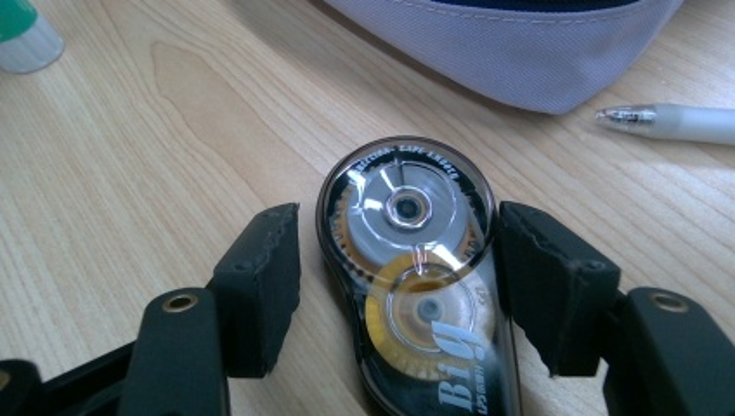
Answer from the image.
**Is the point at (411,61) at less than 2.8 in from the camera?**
No.

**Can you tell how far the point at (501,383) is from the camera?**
76 mm.

